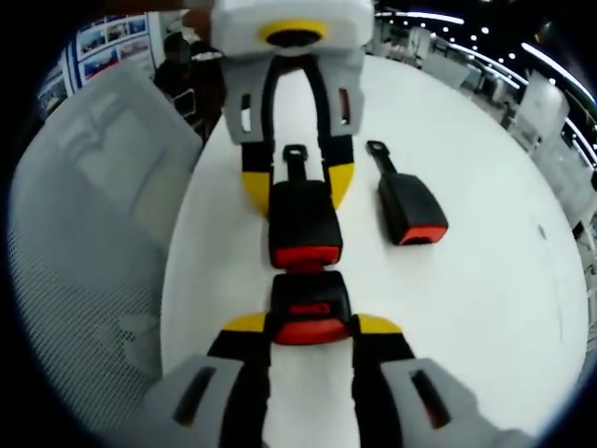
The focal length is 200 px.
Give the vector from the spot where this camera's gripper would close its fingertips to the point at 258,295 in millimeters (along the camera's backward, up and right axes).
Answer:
(-11, 13, -37)

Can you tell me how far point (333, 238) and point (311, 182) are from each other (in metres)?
0.059

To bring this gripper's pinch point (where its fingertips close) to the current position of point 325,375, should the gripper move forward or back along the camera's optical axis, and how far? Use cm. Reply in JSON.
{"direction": "back", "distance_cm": 1.9}

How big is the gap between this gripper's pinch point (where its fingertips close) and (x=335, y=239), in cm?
5.7

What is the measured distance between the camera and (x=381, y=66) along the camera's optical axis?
0.683m

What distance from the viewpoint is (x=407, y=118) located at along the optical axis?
0.312 m

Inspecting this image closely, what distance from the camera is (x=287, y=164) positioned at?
206mm

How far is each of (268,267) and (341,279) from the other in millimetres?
57

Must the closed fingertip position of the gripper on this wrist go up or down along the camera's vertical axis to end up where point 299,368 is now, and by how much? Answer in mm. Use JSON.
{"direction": "down", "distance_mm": 32}

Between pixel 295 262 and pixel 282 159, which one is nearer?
pixel 295 262

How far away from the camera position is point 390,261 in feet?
0.499

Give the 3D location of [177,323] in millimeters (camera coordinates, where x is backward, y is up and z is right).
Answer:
(-118, -74, -99)

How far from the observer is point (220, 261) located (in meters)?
0.149

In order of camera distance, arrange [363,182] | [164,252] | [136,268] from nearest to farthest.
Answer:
[136,268], [164,252], [363,182]

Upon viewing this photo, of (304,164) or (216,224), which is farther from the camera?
(304,164)

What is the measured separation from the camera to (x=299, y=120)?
0.888 feet

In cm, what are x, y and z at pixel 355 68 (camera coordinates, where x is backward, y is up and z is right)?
(-9.4, 10.5, 3.4)

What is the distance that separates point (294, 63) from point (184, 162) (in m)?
0.182

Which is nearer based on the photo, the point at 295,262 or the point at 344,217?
the point at 295,262

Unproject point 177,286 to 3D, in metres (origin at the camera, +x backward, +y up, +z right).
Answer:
(-0.135, -0.048, -0.105)

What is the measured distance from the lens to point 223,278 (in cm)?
14.1

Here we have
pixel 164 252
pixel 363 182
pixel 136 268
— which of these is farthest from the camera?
pixel 363 182

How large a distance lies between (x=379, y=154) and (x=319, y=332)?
207 millimetres

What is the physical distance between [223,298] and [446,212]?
240mm

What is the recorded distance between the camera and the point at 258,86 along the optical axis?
100 millimetres

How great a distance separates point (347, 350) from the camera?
11.6 cm

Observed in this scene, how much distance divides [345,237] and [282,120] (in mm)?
214
